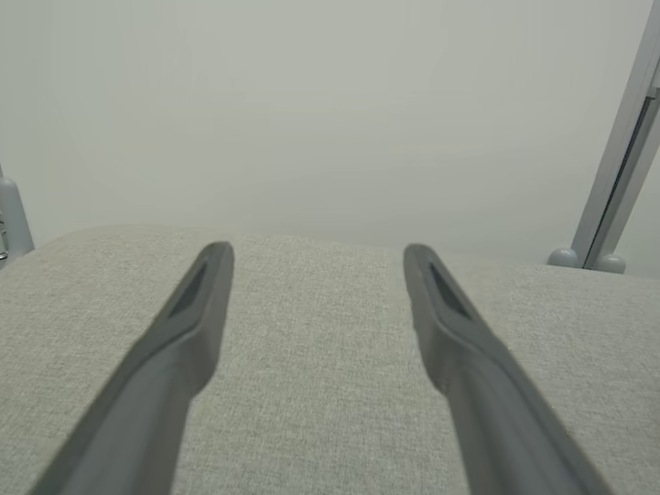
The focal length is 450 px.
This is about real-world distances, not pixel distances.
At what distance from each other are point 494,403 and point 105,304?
0.313 m

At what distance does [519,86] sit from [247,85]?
1.234ft

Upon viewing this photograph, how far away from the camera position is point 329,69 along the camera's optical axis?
612 millimetres

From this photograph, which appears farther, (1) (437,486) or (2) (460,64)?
(2) (460,64)

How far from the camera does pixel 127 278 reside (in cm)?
35.3

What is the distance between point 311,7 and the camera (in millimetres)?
577

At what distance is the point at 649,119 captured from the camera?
22.83 inches

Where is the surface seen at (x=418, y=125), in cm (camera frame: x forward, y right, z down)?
(62.9, 12.7, -17.2)

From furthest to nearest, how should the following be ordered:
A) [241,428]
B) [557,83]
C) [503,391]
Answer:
[557,83], [241,428], [503,391]

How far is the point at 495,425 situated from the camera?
6.4 centimetres

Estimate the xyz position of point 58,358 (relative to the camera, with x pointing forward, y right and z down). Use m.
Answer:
(0.272, -0.163, 0.067)

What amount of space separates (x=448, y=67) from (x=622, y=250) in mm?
384

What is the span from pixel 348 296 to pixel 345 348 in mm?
57

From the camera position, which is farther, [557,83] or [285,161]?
[285,161]

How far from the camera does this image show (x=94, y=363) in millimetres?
269

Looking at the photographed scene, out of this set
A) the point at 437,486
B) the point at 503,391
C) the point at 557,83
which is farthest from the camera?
the point at 557,83

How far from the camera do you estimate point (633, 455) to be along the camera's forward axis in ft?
0.725

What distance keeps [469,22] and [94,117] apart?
58.0 cm

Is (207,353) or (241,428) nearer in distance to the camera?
(207,353)

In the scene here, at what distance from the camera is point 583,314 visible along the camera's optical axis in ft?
1.083

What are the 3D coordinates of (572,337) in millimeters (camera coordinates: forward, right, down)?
(302, 164, 61)

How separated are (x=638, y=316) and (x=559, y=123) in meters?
0.353

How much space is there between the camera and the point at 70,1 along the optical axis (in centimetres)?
62.4
